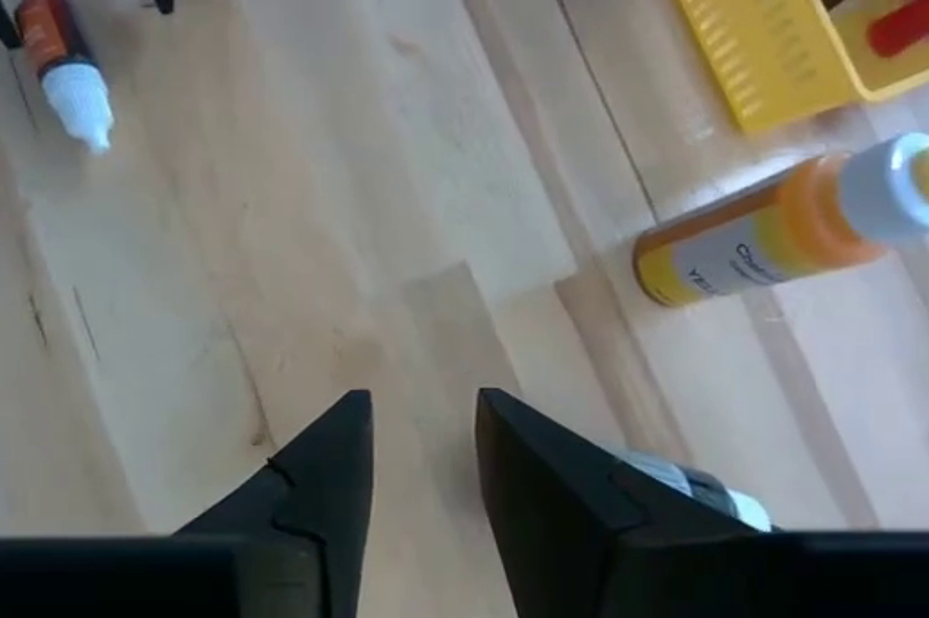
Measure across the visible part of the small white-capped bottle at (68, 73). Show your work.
Actual size: about 1.6 cm
Edge pixels: (43, 85), (94, 62)
Size in the image = sqrt((94 - 43)^2 + (85 - 62)^2) = 56 px
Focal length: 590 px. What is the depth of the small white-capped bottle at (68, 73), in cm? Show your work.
Depth = focal length * actual size / size in the image = 590 * 1.6 / 56 = 16.9 cm
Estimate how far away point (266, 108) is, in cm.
20.7
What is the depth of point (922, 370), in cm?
26.6
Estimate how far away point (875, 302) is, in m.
0.266
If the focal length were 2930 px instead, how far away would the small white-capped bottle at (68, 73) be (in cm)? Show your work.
Depth = focal length * actual size / size in the image = 2930 * 1.6 / 56 = 83.7 cm
